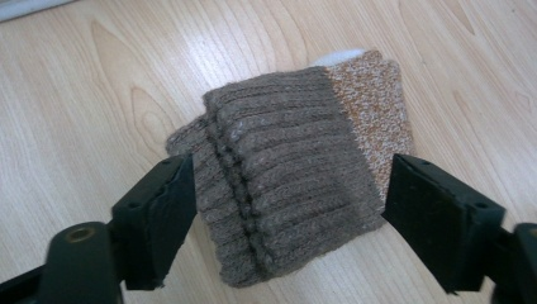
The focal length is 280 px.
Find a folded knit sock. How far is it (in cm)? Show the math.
Position in the image: (291, 157)
Opposite edges: (267, 73), (340, 244)
Apparent size = √((340 - 267)² + (244 - 73)²) = 186 px
Physical size ≈ 8.4 cm
Depth = focal length · physical size / apparent size = 280 · 8.4 / 186 = 12.6 cm
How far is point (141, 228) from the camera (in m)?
0.064
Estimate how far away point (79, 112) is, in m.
0.178
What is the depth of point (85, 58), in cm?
18.5
